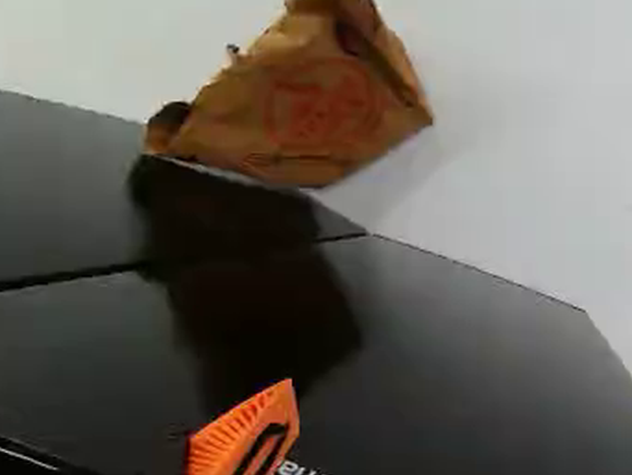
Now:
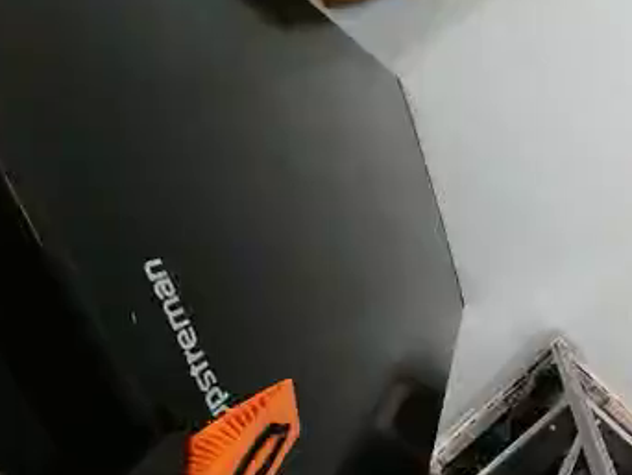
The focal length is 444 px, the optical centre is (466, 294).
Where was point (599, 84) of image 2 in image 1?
[561, 212]
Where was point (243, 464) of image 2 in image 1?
on the gripper
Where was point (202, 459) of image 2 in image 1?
on the gripper
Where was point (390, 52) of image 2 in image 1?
[371, 215]
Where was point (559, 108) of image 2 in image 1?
[528, 238]
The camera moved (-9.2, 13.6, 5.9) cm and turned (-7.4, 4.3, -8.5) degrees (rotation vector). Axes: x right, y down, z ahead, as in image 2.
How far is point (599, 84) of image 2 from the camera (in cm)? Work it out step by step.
Match in image 1: (561, 212)
Lens distortion: small
Corrected for the turn = (561, 212) rotated by (7.4, -4.3, 8.5) degrees = (545, 166)
Disparity in y = 166 - 84 = 82 px
Pixels from centre = 166 - 294 = -128 px
Depth = (focal length * move down - pixels from centre * move ahead) / disparity = (444 * 13.6 - (-128) * 5.9) / 82 = (6038.4 - (-755.2)) / 82 = 6793.6 / 82 = 82.8 cm
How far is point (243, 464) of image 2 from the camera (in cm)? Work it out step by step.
Match in image 1: it moves with the camera, so can't triangulate
Depth by eye: about 14.2 cm
